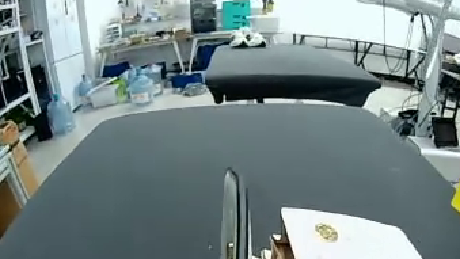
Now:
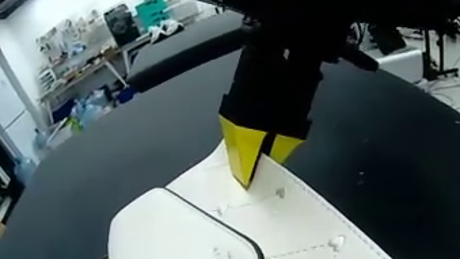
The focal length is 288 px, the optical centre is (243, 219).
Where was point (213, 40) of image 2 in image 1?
[300, 76]
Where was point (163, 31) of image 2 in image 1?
[246, 40]
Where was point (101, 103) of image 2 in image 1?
[154, 78]
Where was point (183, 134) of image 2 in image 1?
[281, 180]
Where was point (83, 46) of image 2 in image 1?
[159, 17]
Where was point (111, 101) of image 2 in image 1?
[164, 80]
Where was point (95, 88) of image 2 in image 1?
[154, 62]
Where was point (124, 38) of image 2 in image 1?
[199, 26]
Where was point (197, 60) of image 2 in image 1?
[278, 88]
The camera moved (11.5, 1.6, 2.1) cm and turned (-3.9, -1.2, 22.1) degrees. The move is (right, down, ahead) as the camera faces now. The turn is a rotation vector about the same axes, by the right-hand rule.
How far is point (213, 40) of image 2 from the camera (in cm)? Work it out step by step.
Same point in image 1: (300, 76)
Lens distortion: too large to triangulate
Depth: about 90.7 cm
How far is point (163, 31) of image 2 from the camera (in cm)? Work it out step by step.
Same point in image 1: (246, 40)
Lens distortion: too large to triangulate
Depth: about 160.6 cm
